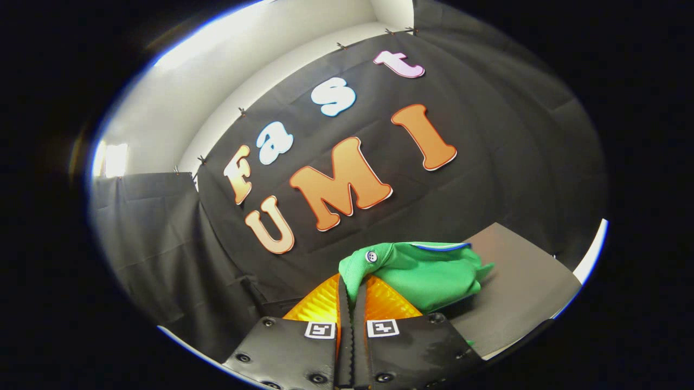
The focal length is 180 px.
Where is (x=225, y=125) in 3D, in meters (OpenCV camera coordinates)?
(-1.153, -0.808, 1.175)

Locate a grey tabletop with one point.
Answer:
(520, 287)

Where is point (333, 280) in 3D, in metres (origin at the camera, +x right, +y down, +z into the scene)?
(-0.014, 0.068, 0.122)

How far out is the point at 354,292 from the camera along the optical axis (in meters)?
0.107

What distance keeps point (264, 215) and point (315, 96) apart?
33.00 inches

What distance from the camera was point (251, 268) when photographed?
1036mm

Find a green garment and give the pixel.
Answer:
(428,273)

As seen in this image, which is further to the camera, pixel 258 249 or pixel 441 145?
pixel 258 249

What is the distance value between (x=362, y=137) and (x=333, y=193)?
313 mm

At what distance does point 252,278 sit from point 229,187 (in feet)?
2.548

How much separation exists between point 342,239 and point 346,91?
0.840m

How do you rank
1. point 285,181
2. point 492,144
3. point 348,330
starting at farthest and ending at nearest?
1. point 285,181
2. point 492,144
3. point 348,330

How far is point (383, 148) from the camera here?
2.293 ft

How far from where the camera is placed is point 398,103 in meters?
0.661

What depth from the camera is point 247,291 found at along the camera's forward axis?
39.41 inches

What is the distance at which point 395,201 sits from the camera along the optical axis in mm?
703

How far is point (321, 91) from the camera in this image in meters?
0.789

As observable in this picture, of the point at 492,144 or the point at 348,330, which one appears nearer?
the point at 348,330

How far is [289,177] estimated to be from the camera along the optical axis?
0.868m
